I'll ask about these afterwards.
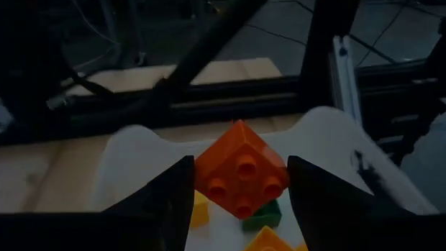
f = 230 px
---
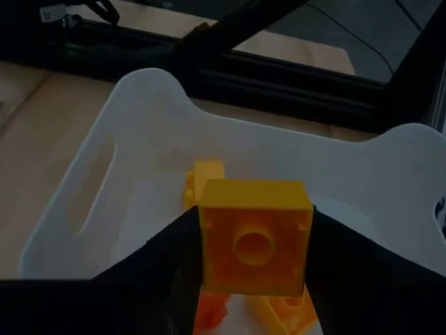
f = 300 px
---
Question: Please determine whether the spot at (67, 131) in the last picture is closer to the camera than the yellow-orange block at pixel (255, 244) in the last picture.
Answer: no

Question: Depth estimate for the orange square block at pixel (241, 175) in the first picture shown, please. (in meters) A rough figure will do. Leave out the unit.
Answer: 0.09

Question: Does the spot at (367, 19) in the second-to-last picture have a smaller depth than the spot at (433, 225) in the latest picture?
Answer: no

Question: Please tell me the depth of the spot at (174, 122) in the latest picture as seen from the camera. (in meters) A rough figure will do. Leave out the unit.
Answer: 0.18

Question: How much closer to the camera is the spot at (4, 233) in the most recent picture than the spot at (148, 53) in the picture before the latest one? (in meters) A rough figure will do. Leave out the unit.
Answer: 2.18

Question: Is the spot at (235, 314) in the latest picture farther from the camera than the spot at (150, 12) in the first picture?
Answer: no

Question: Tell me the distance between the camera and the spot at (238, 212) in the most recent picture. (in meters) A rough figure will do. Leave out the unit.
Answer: 0.08

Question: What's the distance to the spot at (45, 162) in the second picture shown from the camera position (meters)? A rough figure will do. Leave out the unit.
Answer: 0.21

